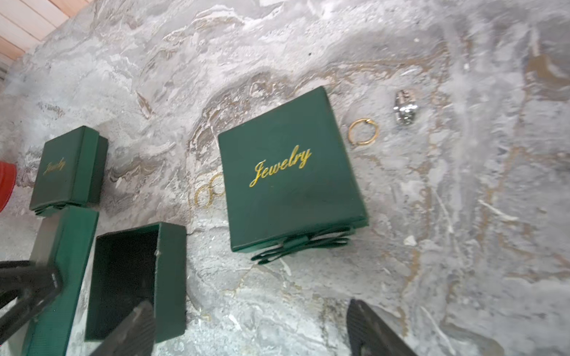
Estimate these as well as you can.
- How far back from the lens is the closed box seen at <289, 172>?
- around 160 millimeters
- How far back from the lens is the tabletop seen at <486, 225>?
- around 152 millimeters
- How far back from the lens is the spot at pixel <285, 270>?
- around 180 millimeters
- How far back from the lens is the spot at pixel <542, 78>?
- around 163 millimeters
- How far back from the lens is the spot at pixel <272, 157>?
- around 168 millimeters
- How far back from the lens is the spot at pixel <538, 133>?
- around 156 millimeters
- What is the distance between the camera and the spot at pixel <341, 225>?
- around 144 millimeters
